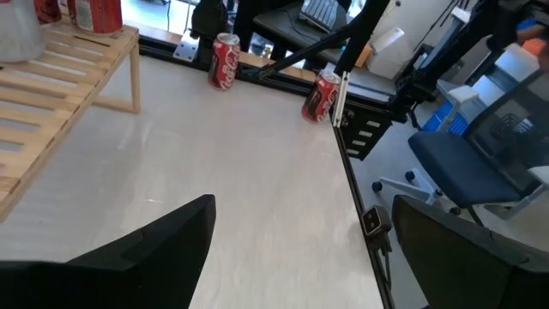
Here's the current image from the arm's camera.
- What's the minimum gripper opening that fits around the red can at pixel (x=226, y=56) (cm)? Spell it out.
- Six centimetres.
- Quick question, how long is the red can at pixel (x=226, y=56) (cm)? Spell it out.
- Thirteen centimetres.
